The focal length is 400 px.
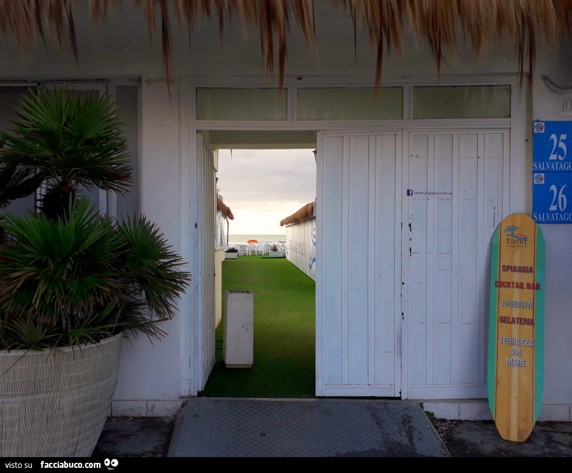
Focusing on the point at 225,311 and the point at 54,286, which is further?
the point at 225,311

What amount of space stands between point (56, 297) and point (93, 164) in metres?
0.83

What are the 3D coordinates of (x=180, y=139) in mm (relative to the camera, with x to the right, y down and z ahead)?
(-924, -852, 3473)

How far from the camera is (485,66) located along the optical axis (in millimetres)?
3424

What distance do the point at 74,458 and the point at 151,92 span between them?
2.81 meters

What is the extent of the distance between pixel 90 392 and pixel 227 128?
231 centimetres

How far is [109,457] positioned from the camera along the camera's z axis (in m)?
2.83

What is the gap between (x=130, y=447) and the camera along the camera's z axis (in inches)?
116

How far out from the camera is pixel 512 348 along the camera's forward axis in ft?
10.7

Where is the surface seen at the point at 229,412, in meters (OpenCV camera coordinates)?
(-0.46, 1.43, 3.20)

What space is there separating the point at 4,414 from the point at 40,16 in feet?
8.21

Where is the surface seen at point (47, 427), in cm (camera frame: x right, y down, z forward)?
(-138, 111, 229)

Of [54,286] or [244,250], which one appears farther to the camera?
[244,250]

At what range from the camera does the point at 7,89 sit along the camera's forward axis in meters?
3.54

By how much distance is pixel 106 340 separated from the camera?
8.11ft

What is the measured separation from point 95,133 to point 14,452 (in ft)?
6.24

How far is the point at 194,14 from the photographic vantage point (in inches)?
106

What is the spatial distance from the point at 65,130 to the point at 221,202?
28.6 ft

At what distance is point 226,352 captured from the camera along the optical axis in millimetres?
4250

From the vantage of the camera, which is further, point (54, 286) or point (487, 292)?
point (487, 292)

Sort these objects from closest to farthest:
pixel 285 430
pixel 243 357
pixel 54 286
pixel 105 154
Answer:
1. pixel 54 286
2. pixel 105 154
3. pixel 285 430
4. pixel 243 357

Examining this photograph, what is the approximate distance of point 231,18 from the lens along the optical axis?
2762 millimetres

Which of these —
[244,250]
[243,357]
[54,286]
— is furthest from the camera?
[244,250]
